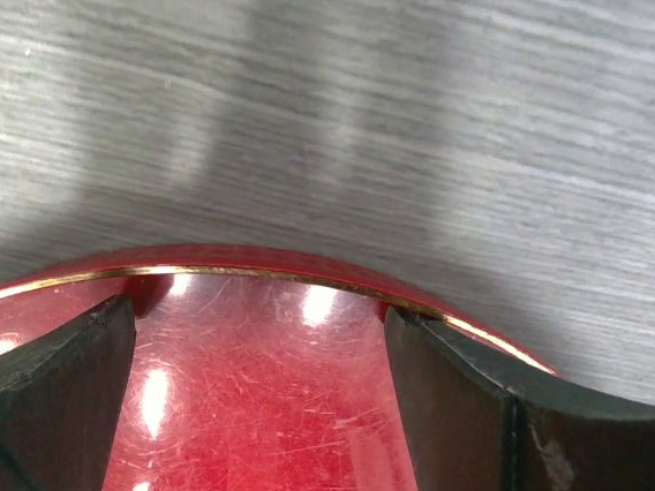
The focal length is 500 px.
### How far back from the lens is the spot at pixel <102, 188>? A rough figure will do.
~131 mm.

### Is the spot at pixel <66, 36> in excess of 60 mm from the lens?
Yes.

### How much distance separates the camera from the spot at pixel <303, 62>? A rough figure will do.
~121 mm.

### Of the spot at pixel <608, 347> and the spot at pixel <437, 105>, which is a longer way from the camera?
The spot at pixel <608, 347>.

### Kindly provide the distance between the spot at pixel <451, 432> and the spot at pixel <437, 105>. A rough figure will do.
~78 mm.

